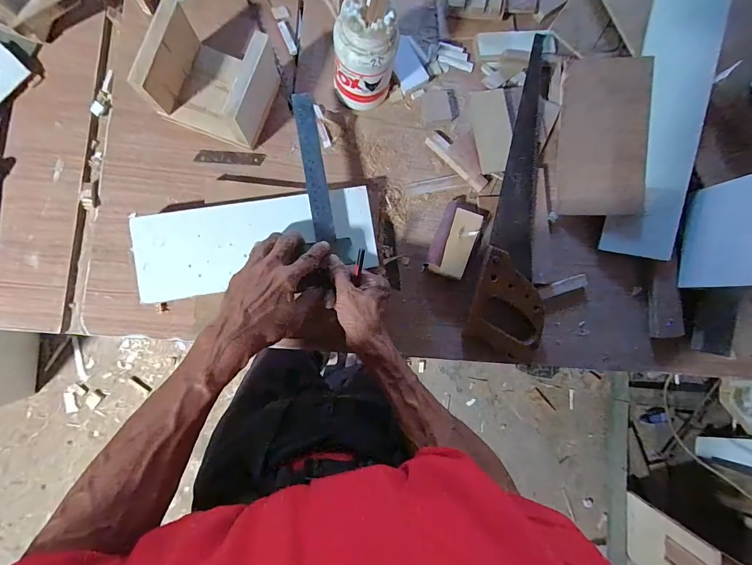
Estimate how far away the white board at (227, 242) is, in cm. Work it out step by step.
Edges: (133, 261), (373, 227)
Actual size: about 31.4 cm
Apparent size = sqrt((373 - 133)^2 + (261 - 227)^2) = 242 px
Focal length: about 350 px
Depth = focal length * actual size / apparent size = 350 * 31.4 / 242 = 45.4 cm
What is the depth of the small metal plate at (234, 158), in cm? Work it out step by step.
Edges: (195, 155), (264, 159)
Actual size: about 9.6 cm
Apparent size = sqrt((264 - 195)^2 + (159 - 155)^2) = 69 px
Depth = focal length * actual size / apparent size = 350 * 9.6 / 69 = 48.7 cm
